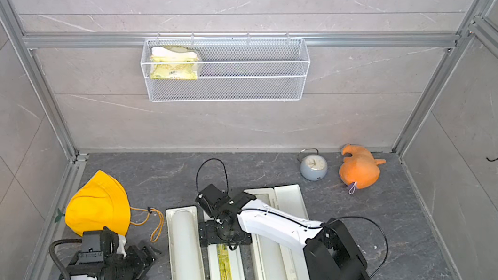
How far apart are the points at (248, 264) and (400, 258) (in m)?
0.433
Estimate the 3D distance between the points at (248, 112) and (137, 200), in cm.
46.4
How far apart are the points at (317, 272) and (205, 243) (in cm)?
39.2
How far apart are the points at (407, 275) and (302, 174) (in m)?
0.424
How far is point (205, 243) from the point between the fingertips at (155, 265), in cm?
14.0
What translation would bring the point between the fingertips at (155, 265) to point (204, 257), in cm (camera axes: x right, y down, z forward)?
12.3, 0.0, 8.6
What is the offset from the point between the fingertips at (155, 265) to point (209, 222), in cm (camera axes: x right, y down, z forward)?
13.9, -10.5, 3.2
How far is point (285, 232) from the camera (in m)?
0.635
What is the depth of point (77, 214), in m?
1.043
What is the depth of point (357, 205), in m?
1.086
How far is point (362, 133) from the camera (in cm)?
120.8
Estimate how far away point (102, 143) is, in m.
1.255
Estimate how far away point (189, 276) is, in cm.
87.5
